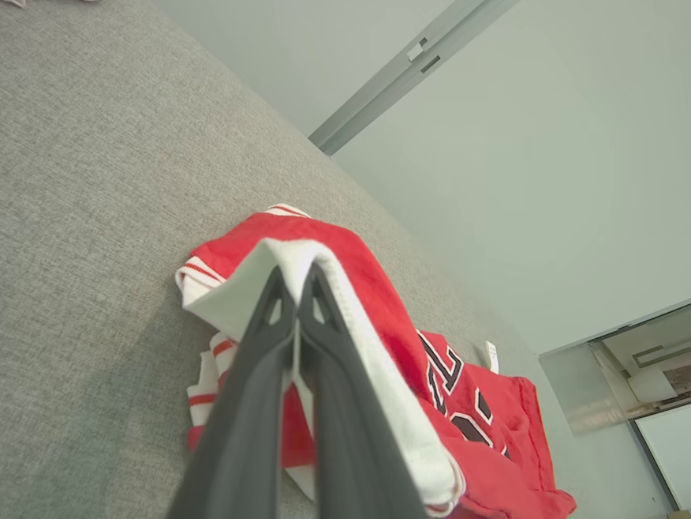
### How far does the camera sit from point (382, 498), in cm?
5.7

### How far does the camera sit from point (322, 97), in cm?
69.4

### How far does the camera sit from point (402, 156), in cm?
80.2

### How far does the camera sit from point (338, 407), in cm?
6.9

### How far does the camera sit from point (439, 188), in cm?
86.1

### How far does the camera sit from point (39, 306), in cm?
12.8

